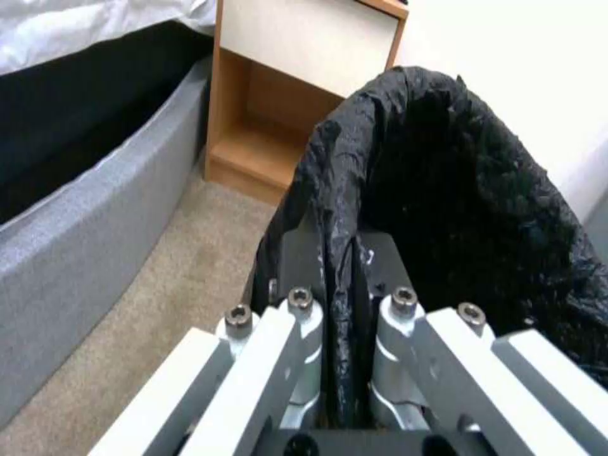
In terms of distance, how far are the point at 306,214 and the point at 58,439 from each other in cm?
47.5

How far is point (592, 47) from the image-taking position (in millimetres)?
871

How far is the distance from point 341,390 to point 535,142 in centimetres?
118.9

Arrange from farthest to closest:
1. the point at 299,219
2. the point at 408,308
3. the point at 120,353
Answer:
the point at 120,353
the point at 299,219
the point at 408,308

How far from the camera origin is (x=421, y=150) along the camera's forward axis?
0.191 m

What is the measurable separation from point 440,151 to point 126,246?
0.514 m

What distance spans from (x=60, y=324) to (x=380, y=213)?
0.458 m

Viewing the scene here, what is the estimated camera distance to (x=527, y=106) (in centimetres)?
95.5

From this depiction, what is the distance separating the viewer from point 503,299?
0.225 m

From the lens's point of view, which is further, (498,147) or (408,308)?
(498,147)

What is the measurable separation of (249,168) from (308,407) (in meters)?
0.776

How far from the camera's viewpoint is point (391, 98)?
6.06 inches

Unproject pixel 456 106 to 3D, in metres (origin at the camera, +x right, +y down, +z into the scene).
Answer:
(0.086, -0.052, 0.176)

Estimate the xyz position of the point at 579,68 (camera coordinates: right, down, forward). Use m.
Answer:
(0.790, -0.345, 0.894)

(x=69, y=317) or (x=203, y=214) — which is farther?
(x=203, y=214)

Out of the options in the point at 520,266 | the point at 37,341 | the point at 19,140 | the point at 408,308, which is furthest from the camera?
the point at 37,341

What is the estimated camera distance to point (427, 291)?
234 mm

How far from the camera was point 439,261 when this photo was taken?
0.235 m

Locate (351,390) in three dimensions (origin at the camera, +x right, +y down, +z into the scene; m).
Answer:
(0.013, 0.034, 0.087)

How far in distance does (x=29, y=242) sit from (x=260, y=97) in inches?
30.70

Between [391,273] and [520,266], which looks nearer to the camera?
[391,273]

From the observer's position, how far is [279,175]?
0.848 meters

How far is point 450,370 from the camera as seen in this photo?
0.060 m
